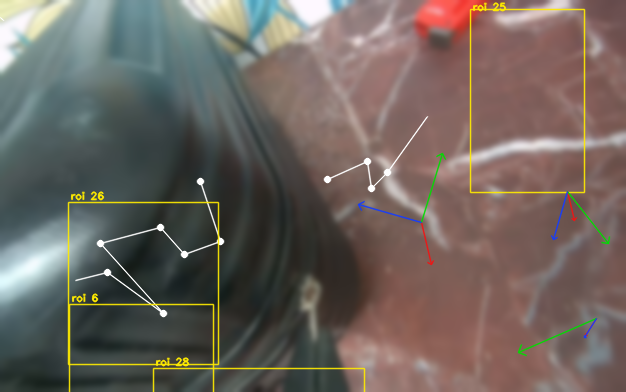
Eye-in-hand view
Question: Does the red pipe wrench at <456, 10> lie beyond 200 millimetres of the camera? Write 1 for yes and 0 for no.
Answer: 1

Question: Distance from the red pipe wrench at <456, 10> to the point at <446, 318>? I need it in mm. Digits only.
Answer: 302

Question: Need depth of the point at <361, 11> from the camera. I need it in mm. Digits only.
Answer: 397

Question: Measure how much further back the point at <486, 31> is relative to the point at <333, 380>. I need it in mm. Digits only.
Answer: 209

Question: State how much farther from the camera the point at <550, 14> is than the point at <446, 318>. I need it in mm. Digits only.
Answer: 56

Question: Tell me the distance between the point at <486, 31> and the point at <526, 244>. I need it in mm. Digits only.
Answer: 221

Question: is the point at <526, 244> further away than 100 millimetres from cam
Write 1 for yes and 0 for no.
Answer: 1

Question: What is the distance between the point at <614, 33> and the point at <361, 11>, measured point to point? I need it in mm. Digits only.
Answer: 291

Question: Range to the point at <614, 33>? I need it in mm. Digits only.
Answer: 218

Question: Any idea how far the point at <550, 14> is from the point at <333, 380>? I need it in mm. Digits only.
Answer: 364

